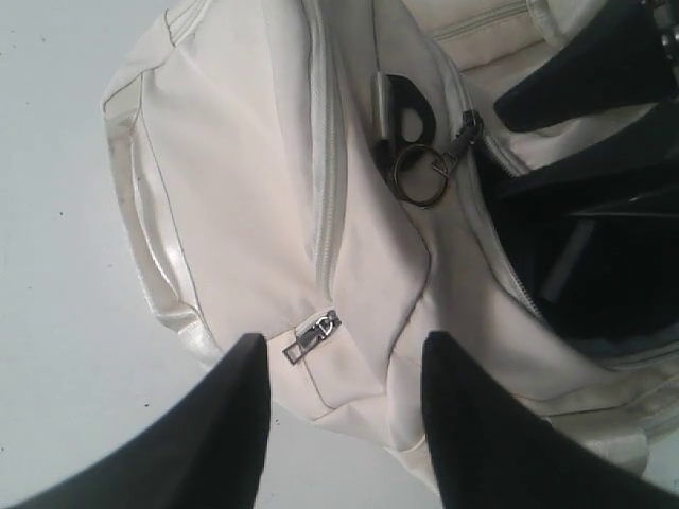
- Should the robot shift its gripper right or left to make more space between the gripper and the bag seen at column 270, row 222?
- right
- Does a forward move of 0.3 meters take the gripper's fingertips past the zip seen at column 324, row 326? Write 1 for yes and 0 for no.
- 1
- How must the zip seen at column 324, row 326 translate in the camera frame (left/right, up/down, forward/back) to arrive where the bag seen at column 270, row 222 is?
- 0.032 meters left, 0.059 meters up, 0.007 meters forward
